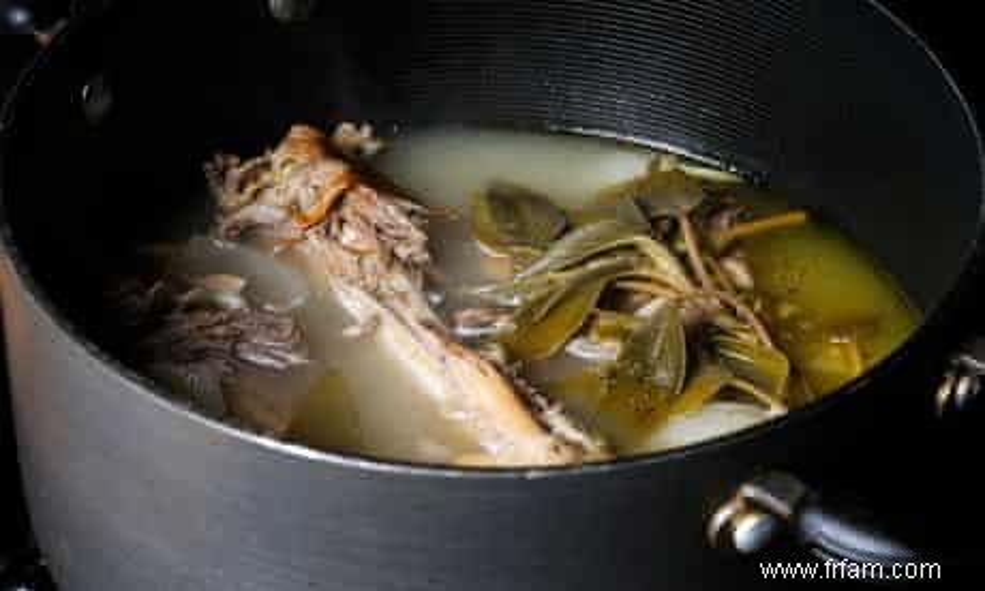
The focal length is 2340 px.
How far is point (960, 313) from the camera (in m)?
0.573
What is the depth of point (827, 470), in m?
0.553
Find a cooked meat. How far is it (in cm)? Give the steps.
Position in the image: (388, 285)
Opposite edges: (234, 157), (564, 461)
Span in pixels = √((564 - 234)² + (461 - 157)²) = 449 px
Actual span ≈ 13.5 cm
Distance = focal length · actual span / span in pixels = 2340 · 13.5 / 449 = 70.4 cm
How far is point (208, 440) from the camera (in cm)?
54.1
